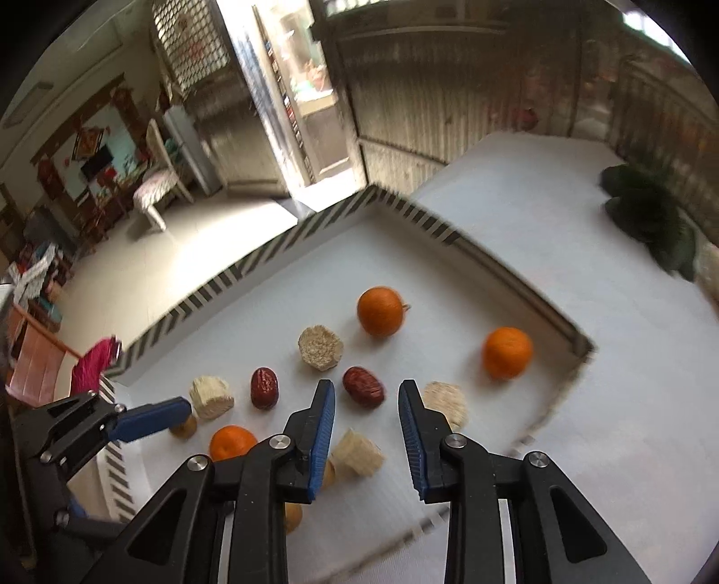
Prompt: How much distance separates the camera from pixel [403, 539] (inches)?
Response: In camera coordinates, pixel [403, 539] has a depth of 3.7 in.

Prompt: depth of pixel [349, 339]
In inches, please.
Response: Measured from the camera, pixel [349, 339] is 7.5 in away.

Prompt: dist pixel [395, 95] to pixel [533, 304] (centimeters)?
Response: A straight line from pixel [395, 95] to pixel [533, 304] would be 78.4 cm long.

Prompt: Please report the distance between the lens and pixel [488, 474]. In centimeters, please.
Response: The estimated depth of pixel [488, 474] from the camera is 6.0 cm.

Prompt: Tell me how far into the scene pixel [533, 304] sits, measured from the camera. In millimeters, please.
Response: From the lens, pixel [533, 304] is about 152 mm away.

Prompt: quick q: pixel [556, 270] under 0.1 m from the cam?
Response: no

